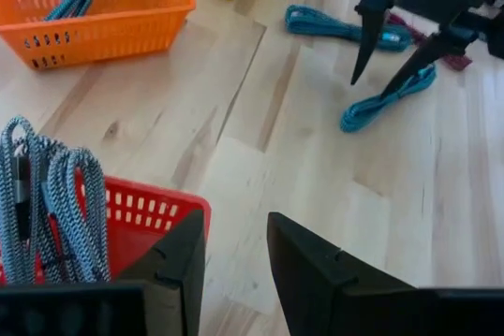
Laterally, the red plastic basket at (x=149, y=214) lies away from the gripper tips by 2.1 inches to the left.
The camera sees the red plastic basket at (x=149, y=214) at a depth of 7.9 inches.
